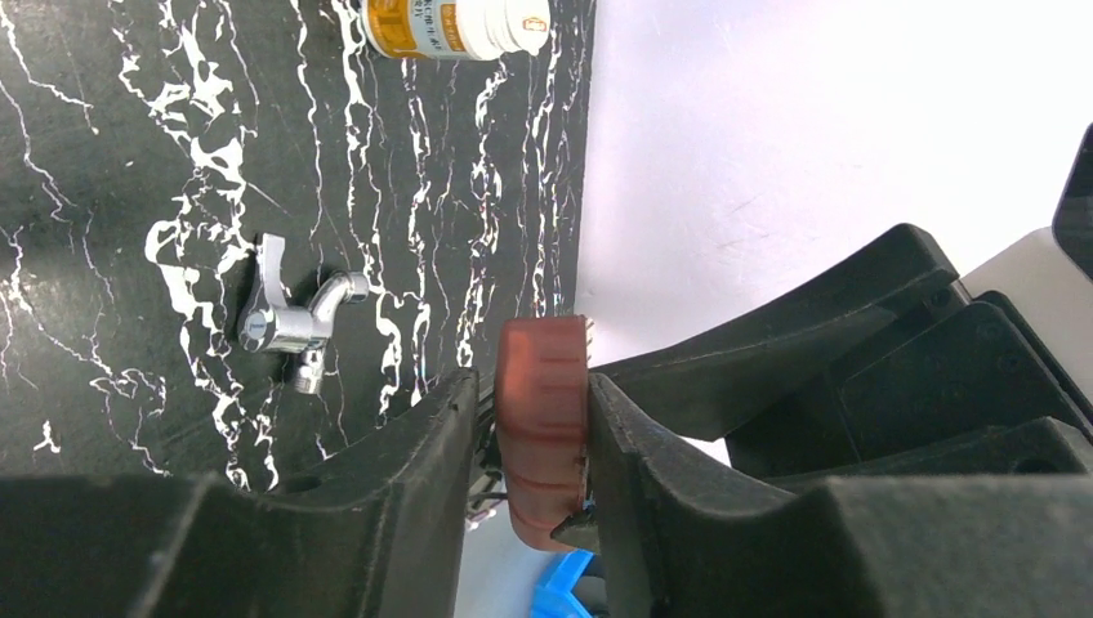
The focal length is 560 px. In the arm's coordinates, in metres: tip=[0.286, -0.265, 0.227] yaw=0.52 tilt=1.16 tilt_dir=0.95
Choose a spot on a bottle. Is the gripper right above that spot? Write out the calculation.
Bottle: at (415, 28)
Where the gripper would land: (71, 253)
Gap right in the image: about 0.192 m
Gap up in the image: about 0.081 m
Image right, in the arm's axes = (cos(yaw), sin(yaw)) = (cos(0.52), sin(0.52)) = (0.868, 0.497)
Image up, in the arm's axes = (-sin(yaw), cos(yaw)) = (-0.497, 0.868)
Move = gap right * image right + gap up * image up = 0.192 * (0.868, 0.497) + 0.081 * (-0.497, 0.868) = (0.126, 0.166) m
New position = tip + move = (0.286, -0.265) + (0.126, 0.166) = (0.412, -0.099) m
Length of the move = sqrt(0.126^2 + 0.166^2) = 0.208 m
Lined up (within 0.02 m)? 0.208 >= 0.02, so no
